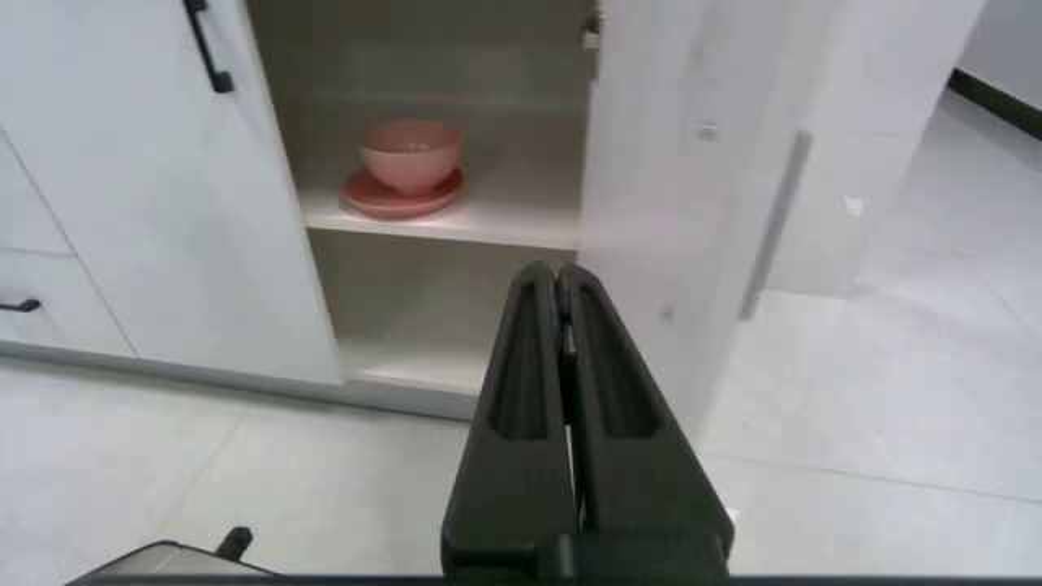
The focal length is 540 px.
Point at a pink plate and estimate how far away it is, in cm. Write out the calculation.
Location: (370, 196)
Opposite edges: (344, 193), (460, 195)
Span in pixels = √((460 - 344)² + (195 - 193)²) = 116 px
Real span ≈ 16.0 cm
Distance from the camera = focal length × real span / span in pixels = 540 × 16.0 / 116 = 74.5 cm
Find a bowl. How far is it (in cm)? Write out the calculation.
Location: (393, 160)
Opposite edges: (363, 156), (458, 156)
Span in pixels = 458 - 363 = 95 px
Real span ≈ 12.4 cm
Distance from the camera = focal length × real span / span in pixels = 540 × 12.4 / 95 = 70.5 cm
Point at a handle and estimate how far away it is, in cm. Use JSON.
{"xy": [222, 83], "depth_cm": 58.7}
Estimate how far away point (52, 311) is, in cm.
90.4
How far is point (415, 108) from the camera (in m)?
1.05
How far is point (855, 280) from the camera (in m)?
1.24
